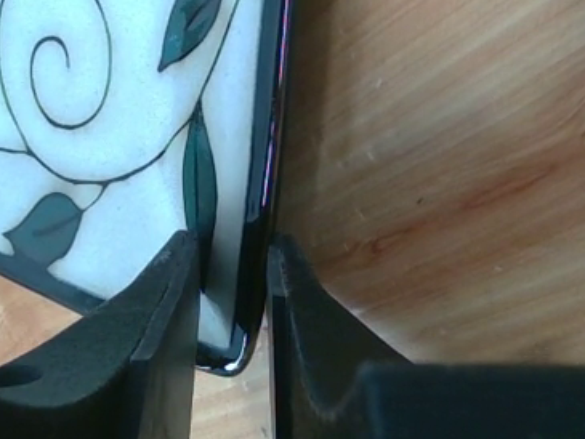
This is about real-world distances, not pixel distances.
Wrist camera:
[INFO] the point at (337, 318) to the point at (55, 106) dist: 11.1 cm
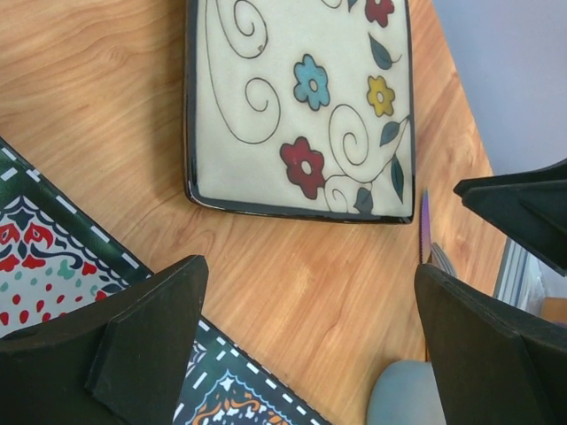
[INFO] the point at (121, 285) to the point at (120, 62) dist: 9.7 cm
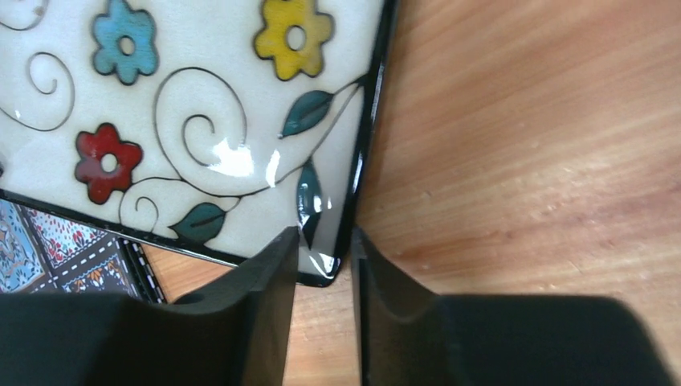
[INFO] the point at (552, 184) to the point at (228, 186) dist: 12.7 cm
